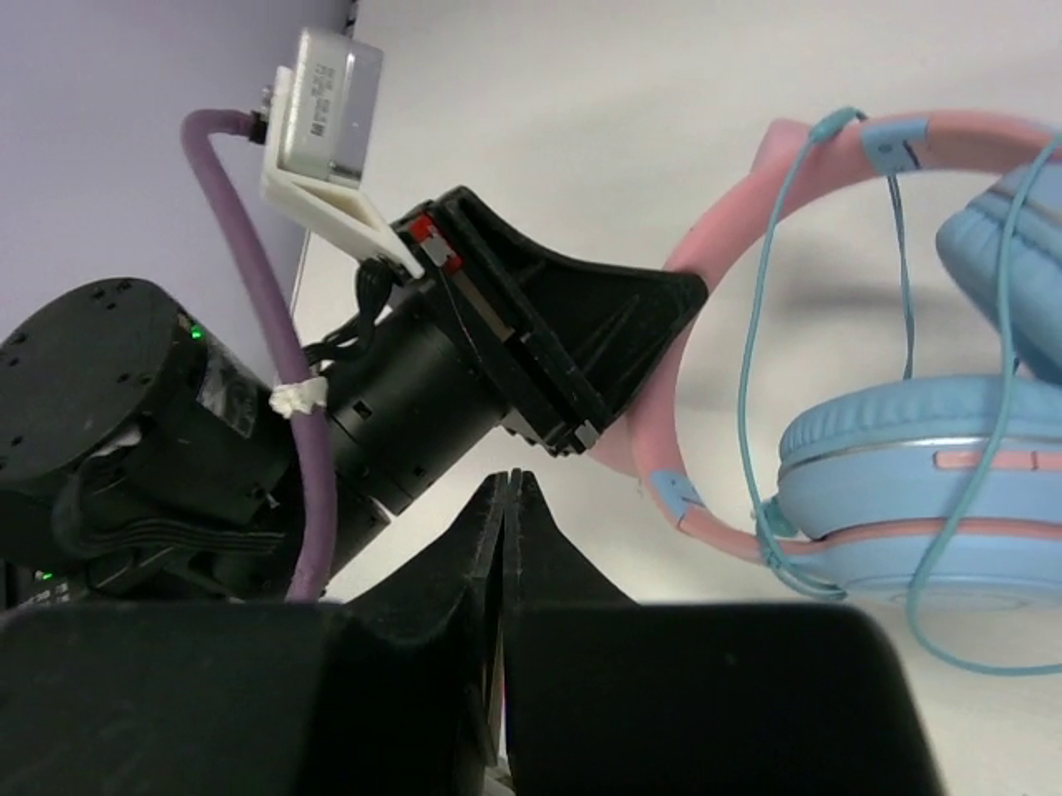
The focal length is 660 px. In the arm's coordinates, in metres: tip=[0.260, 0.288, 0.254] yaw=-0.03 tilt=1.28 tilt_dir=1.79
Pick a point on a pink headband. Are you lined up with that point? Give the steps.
Pink headband: at (941, 140)
Going straight down, the gripper lands at: (720, 531)
Gap right in the image ≈ 0.091 m
Gap up in the image ≈ 0.116 m
Image right, in the arm's axes = (cos(yaw), sin(yaw)) = (cos(-0.03), sin(-0.03)) = (1.000, -0.030)
Image up, in the arm's axes = (-sin(yaw), cos(yaw)) = (0.030, 1.000)
Move = gap right × image right + gap up × image up = 0.091 × (1.000, -0.030) + 0.116 × (0.030, 1.000) = (0.094, 0.113) m
New position = tip + move = (0.260, 0.288) + (0.094, 0.113) = (0.354, 0.401) m
Distance to move = √(0.094² + 0.113²) = 0.147 m
Lined up (within 0.02 m)? 0.147 ≥ 0.02, so no
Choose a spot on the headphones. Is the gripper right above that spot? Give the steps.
Headphones: at (920, 485)
Going straight down, the gripper lands at: (720, 531)
Gap right in the image ≈ 0.069 m
Gap up in the image ≈ 0.002 m
Image right, in the arm's axes = (cos(yaw), sin(yaw)) = (cos(-0.03), sin(-0.03)) = (1.000, -0.030)
Image up, in the arm's axes = (-sin(yaw), cos(yaw)) = (0.030, 1.000)
Move = gap right × image right + gap up × image up = 0.069 × (1.000, -0.030) + 0.002 × (0.030, 1.000) = (0.069, 0.000) m
New position = tip + move = (0.260, 0.288) + (0.069, 0.000) = (0.329, 0.288) m
Distance to move = √(0.069² + 0.000²) = 0.069 m
Lined up (within 0.02 m)? 0.069 ≥ 0.02, so no
